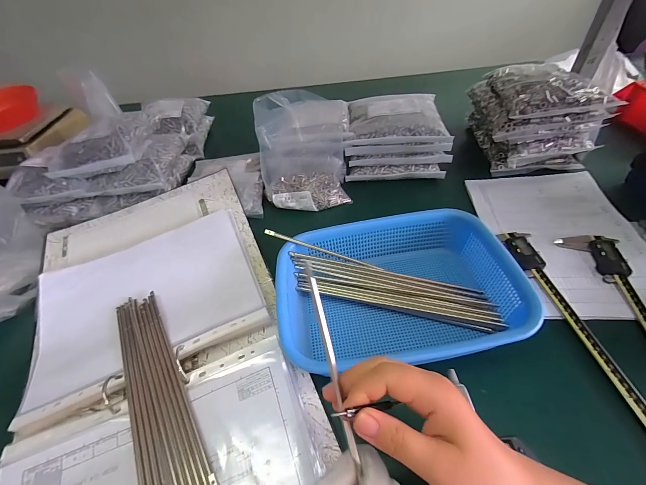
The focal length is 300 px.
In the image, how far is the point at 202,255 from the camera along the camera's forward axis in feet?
1.600

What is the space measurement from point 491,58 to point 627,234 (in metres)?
0.741

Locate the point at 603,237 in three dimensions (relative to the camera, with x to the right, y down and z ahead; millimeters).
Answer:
(407, -8, 431)

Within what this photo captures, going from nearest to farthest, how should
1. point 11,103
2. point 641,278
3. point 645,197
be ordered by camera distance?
point 641,278 < point 645,197 < point 11,103

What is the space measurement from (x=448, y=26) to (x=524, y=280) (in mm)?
958

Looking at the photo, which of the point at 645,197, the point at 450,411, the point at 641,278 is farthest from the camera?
the point at 645,197

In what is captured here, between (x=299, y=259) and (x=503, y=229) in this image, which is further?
(x=503, y=229)

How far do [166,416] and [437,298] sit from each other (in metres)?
0.351

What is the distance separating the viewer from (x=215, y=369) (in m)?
0.355

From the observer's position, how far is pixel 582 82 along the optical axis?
1.568 ft

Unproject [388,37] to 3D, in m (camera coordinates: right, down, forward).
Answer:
(0.230, -0.723, 1.046)

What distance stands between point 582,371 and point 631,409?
45 millimetres

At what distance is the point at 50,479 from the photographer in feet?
0.960

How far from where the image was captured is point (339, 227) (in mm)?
452

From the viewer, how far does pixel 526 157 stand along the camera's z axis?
53.0 cm

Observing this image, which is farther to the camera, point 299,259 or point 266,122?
point 266,122

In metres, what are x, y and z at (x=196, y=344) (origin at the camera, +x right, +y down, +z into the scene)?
(-0.159, 0.129, 0.375)

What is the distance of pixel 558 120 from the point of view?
489 mm

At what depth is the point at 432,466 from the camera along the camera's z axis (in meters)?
0.173

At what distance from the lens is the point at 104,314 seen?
0.424m

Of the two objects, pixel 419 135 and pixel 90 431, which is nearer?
pixel 90 431

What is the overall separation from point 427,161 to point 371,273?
0.280 metres

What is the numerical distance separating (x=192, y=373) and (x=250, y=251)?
0.671 ft
